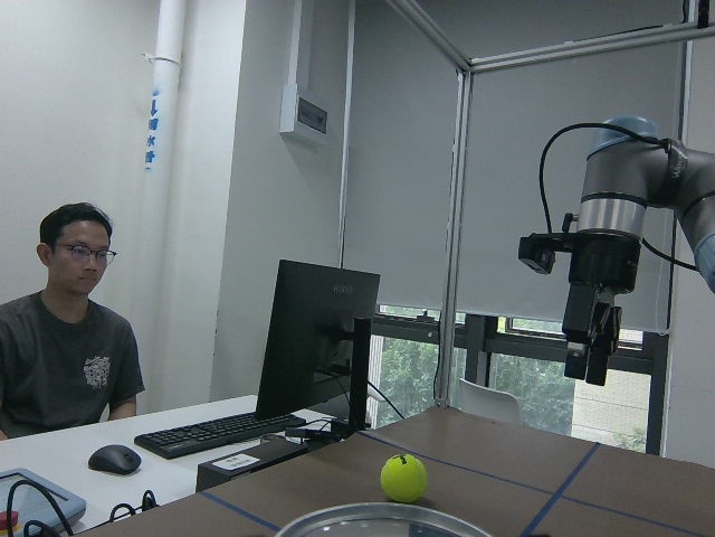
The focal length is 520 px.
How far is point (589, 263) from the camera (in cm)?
60.0
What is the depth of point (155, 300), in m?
2.437
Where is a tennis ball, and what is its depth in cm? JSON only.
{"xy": [403, 476], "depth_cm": 74.1}
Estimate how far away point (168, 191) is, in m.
2.456
